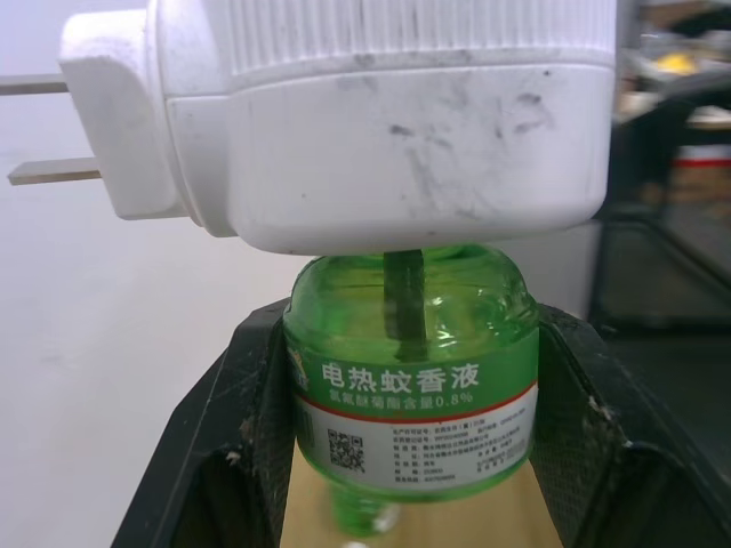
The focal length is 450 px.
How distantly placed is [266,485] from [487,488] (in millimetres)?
34

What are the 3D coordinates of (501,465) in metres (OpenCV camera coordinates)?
(0.022, 0.029, 0.069)

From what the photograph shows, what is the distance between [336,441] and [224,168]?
0.04m

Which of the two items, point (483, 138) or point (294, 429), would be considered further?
point (294, 429)

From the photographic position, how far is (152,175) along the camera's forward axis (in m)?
0.06

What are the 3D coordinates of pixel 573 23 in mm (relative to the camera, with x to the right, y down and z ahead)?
(26, -30, 53)

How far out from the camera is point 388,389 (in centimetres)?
6.2

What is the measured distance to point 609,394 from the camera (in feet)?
0.20

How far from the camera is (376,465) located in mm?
65

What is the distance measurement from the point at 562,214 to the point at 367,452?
4.2 cm

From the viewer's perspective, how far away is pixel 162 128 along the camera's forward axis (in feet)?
0.18

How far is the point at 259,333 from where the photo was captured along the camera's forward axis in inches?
2.94

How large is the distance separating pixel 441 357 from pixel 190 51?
0.05 m

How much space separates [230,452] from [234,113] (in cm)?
4.2

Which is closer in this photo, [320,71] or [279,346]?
[320,71]

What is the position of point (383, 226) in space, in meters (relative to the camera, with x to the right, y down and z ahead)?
(0.003, -0.006, 0.053)

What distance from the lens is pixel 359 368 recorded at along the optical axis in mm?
62

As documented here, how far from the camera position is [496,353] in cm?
6.4

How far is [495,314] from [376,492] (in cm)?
3.2

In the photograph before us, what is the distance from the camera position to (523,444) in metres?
0.07
